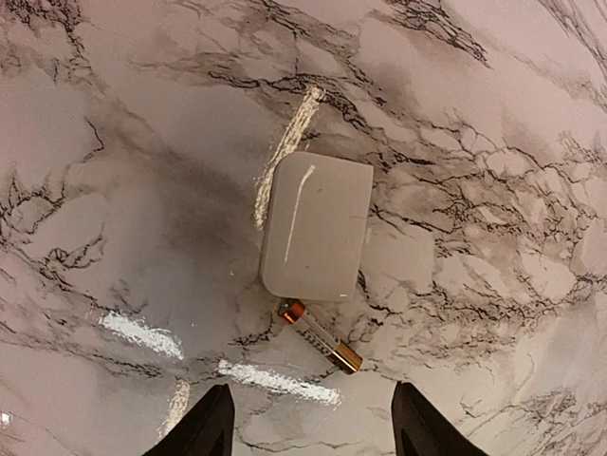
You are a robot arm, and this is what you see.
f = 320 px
Quick one: depth of the surface at (86, 235)? Reply in plain English.
Answer: Roughly 10.6cm.
Give me the range from the camera to the surface at (119, 201). Reply in plain English.
Answer: That's 10.9cm.
So how far away from us is the surface at (323, 419) in this picture? Reply in plain English.
Answer: Somewhere near 13.8cm.
Depth to the surface at (332, 394), please. Reply in plain English.
Answer: That's 13.7cm.
